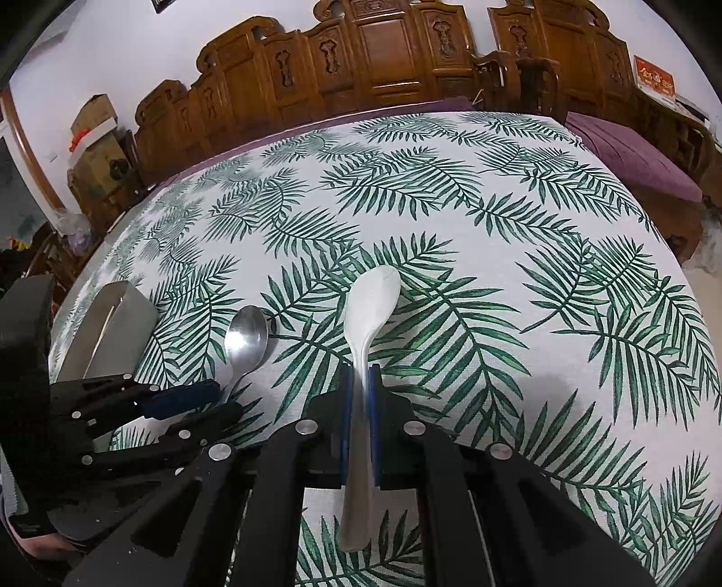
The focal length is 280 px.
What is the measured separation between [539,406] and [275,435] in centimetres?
13.6

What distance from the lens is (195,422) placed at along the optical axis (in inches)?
5.15

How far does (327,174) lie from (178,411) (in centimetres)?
33.1

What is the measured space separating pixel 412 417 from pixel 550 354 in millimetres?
111

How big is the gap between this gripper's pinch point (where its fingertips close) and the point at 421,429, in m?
0.054

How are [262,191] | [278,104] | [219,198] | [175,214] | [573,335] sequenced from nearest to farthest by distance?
[573,335]
[262,191]
[219,198]
[175,214]
[278,104]

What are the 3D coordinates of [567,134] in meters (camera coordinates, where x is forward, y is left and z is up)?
(0.312, -0.364, 0.297)

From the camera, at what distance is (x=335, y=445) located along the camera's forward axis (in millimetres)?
74

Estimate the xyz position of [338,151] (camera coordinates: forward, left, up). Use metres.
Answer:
(0.402, 0.035, 0.248)

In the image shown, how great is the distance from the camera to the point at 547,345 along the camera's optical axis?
0.468 ft

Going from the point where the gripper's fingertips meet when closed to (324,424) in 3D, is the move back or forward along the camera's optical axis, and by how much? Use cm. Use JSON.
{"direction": "back", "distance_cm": 4.7}

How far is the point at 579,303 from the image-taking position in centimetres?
15.1

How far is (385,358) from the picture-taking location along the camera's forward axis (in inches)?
6.62

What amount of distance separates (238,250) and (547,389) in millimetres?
312

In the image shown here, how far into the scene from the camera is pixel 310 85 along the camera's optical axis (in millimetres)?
931

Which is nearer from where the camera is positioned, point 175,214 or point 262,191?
point 262,191

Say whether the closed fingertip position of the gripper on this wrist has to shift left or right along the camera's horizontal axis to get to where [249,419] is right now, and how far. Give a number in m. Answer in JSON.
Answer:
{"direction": "left", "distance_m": 0.074}

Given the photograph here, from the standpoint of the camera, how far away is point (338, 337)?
0.186 meters

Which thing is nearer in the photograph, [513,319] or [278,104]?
[513,319]

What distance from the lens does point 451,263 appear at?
0.201 m

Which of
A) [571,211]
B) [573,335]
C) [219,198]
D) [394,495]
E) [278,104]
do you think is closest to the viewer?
[394,495]

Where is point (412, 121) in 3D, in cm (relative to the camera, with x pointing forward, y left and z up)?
(43.1, -9.8, 34.1)

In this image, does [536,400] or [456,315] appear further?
[456,315]

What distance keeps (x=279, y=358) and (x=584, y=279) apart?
0.775 feet

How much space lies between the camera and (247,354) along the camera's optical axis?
18.0 centimetres

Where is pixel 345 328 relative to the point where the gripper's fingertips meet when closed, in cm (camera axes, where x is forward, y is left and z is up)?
(1.9, 0.8, 2.4)

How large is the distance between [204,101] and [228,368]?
1607 mm
